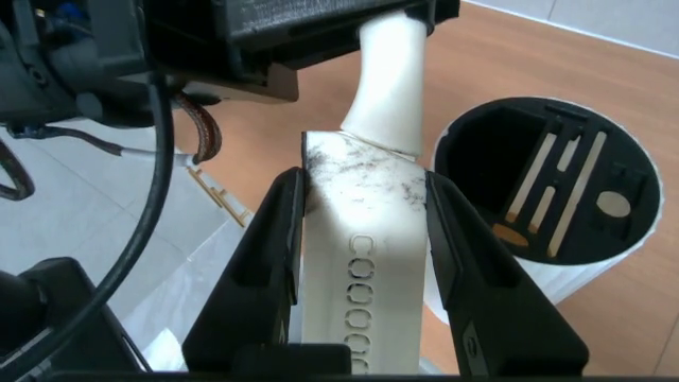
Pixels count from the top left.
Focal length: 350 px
Query: If I'm looking through this camera, how far away is the spot at <260, 163> in inches? Spell it out.
Result: Twenty-two inches.
Query: Is it the spot at <471, 61> or the spot at <611, 106> that's farther from the camera?
Result: The spot at <471, 61>.
Query: What's the depth of the spot at <504, 42> in this frame in inches? Spell it out.
Result: Twenty-six inches.
